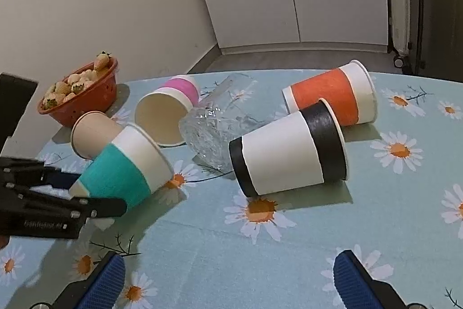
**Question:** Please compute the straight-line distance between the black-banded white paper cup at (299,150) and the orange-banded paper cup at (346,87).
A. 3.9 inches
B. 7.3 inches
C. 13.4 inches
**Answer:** A. 3.9 inches

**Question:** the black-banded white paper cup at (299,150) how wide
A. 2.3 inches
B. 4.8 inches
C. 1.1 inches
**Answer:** A. 2.3 inches

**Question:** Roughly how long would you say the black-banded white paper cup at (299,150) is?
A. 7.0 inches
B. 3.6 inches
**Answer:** B. 3.6 inches

